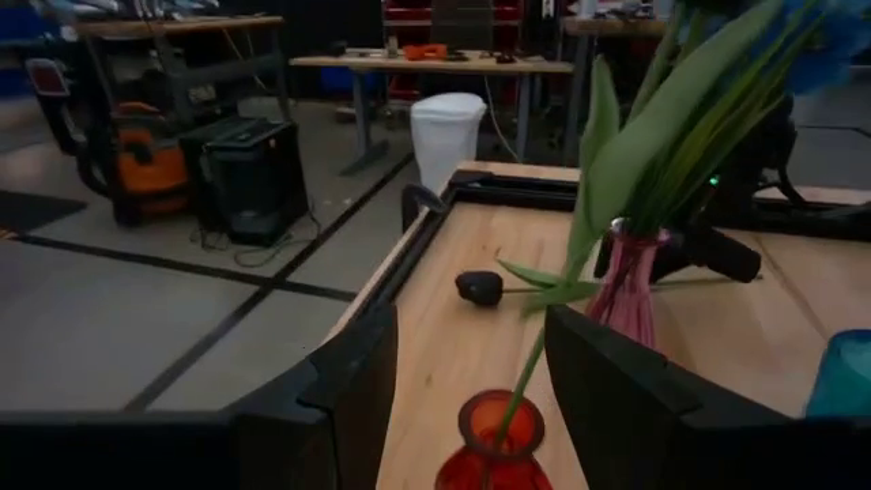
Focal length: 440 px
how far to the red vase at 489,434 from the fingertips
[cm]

Around 9.8 centimeters, I'd say.

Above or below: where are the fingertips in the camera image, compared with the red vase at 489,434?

The fingertips appear above the red vase at 489,434 in the camera image.

